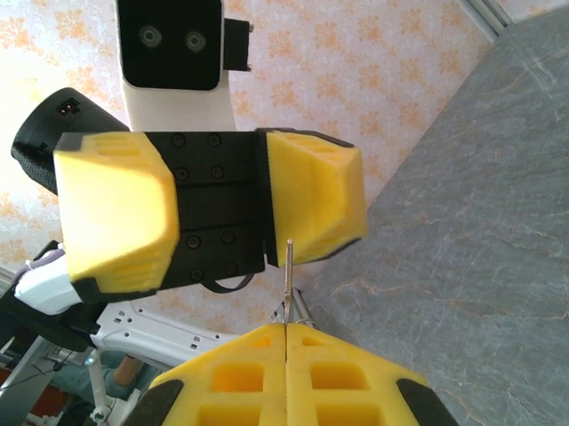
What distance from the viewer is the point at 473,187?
512mm

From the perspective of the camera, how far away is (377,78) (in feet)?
2.403

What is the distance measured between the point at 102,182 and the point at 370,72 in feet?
2.419

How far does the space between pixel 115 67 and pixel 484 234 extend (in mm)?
663

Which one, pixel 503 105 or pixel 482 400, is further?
pixel 503 105

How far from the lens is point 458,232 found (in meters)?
0.485

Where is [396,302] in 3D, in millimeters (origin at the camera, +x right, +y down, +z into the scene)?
(158, 134, 505)

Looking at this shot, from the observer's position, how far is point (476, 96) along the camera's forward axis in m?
0.644

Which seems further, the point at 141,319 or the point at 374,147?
the point at 374,147

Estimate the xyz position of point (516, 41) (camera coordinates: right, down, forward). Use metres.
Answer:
(0.427, -0.316, 0.642)

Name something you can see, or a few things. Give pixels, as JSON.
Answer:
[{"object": "key", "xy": [287, 266]}]

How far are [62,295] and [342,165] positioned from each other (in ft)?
1.299

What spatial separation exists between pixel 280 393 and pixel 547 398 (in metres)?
0.346

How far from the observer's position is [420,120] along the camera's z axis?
771 mm

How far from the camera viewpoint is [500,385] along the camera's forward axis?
1.073 ft

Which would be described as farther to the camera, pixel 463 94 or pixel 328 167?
pixel 463 94

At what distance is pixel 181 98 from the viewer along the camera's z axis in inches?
6.22

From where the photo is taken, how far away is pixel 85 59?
61.4 cm
